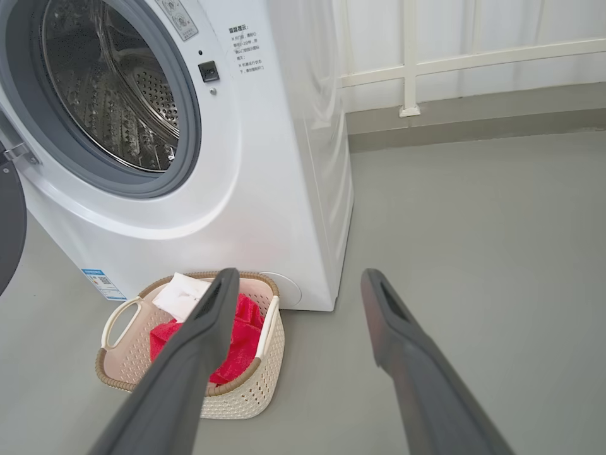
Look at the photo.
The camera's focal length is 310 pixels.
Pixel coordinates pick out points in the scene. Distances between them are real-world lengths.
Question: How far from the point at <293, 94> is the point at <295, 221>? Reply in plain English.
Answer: Straight-line distance, the point at <295, 221> to the point at <293, 94>: 179 millimetres.

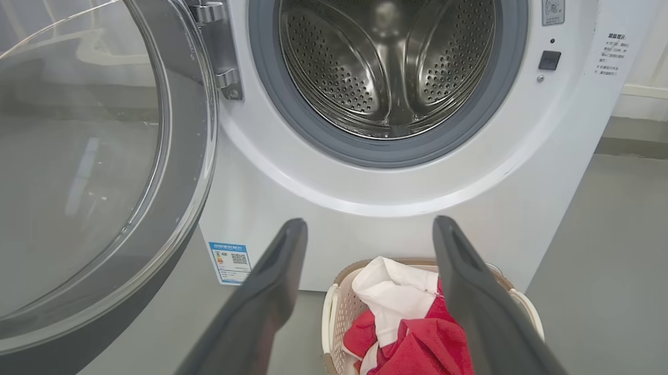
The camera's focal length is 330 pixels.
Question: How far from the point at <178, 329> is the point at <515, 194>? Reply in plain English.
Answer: Straight-line distance, the point at <515, 194> to the point at <178, 329>: 610 millimetres.

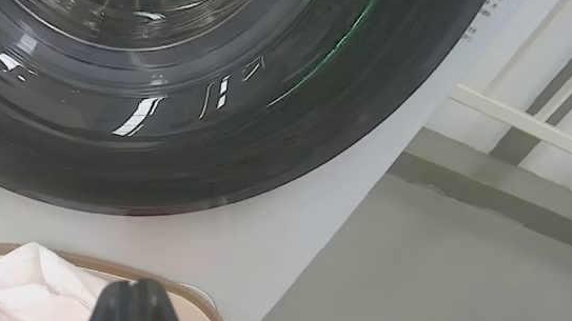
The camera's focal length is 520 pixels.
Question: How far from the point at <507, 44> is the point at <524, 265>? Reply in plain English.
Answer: Straight-line distance, the point at <524, 265> to the point at <507, 44>: 560 millimetres.

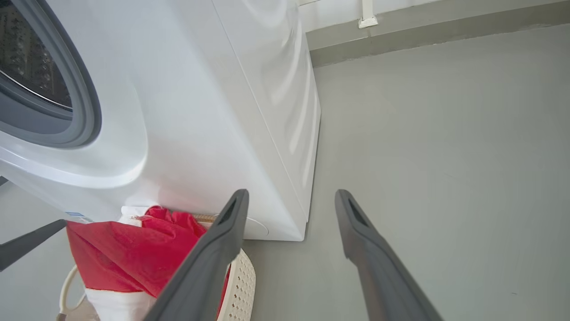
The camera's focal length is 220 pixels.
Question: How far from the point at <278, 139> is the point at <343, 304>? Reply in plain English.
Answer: Straight-line distance, the point at <343, 304> to the point at <278, 139>: 271 millimetres.

